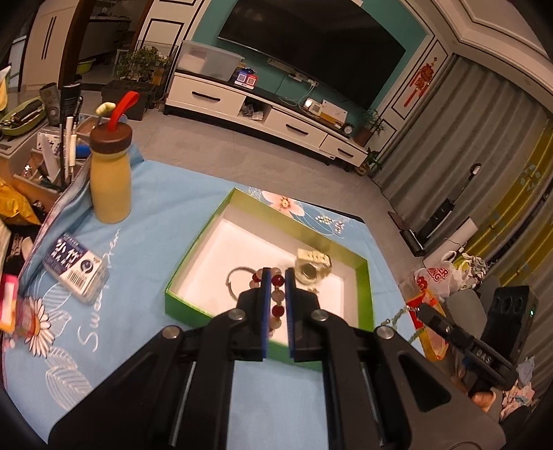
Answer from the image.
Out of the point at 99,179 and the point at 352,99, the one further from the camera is the point at 352,99.
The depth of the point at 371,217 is 1.80 metres.
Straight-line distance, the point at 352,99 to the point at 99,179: 2.25 metres.
